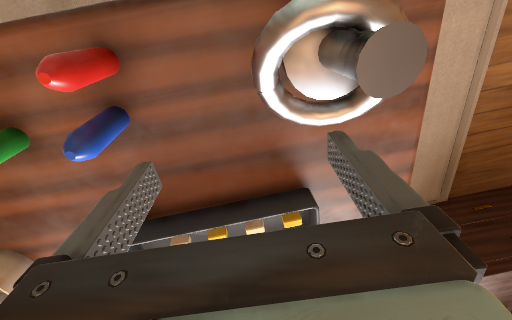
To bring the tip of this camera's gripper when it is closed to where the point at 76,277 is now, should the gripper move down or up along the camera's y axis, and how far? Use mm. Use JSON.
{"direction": "down", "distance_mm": 31}

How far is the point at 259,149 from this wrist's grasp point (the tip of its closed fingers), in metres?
0.164

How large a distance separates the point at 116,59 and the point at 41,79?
0.091 metres

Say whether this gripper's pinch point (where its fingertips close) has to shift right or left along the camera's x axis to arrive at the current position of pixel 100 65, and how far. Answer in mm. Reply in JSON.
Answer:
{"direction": "left", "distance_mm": 130}

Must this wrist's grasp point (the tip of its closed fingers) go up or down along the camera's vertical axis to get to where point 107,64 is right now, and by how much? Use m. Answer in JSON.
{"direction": "up", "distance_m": 0.091}

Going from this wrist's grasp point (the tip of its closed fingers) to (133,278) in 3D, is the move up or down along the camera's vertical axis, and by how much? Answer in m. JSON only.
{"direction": "down", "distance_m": 0.030}

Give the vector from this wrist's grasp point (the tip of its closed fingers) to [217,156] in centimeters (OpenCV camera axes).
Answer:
(-4.1, -0.5, 16.1)

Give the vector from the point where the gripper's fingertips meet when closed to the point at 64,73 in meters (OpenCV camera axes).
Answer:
(-0.129, -0.063, 0.019)

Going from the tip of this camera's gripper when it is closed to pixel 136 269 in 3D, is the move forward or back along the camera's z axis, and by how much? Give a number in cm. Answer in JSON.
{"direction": "back", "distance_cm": 9.1}

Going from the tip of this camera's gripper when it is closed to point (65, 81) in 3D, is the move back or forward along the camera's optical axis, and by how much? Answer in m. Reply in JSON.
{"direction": "forward", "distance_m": 0.020}

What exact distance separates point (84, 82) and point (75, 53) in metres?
0.025

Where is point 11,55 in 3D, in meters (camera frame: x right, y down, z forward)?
(-0.244, -0.104, 0.235)

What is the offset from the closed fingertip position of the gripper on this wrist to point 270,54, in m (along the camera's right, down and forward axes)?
(0.019, -0.070, 0.004)

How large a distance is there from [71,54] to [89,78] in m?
0.020

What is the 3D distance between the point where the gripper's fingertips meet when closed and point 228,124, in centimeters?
15.0

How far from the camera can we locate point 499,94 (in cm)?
118.4

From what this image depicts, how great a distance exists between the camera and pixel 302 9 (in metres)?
0.134

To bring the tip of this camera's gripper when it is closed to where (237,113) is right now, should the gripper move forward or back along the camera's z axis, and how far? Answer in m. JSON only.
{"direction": "forward", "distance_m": 0.135}

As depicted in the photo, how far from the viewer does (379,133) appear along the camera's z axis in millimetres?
322

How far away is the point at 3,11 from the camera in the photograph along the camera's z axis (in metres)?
0.808
